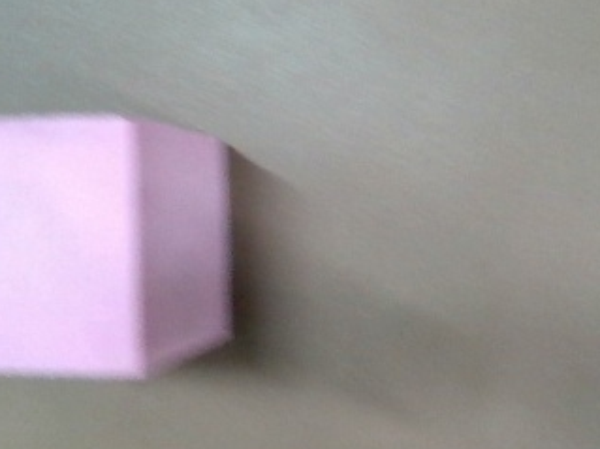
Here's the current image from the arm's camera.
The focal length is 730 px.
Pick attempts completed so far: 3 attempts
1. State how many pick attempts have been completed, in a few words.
3 attempts
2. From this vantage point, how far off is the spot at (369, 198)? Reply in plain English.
The spot at (369, 198) appears at a camera distance of 22.5 cm.
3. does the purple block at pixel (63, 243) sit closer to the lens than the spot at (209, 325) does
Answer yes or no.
yes
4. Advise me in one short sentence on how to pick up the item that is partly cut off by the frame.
Move the camera left until the whole item is in view, then grip it across two opposite flat sides.
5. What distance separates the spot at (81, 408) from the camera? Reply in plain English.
In this image, the depth of the spot at (81, 408) is roughly 25.5 cm.
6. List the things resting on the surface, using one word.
Block
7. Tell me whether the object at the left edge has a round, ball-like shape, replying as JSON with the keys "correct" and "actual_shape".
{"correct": false, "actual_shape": "box-like with flat faces and straight edges"}
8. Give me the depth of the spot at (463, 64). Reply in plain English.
The distance between the camera and the spot at (463, 64) comes out to 21.6 cm.
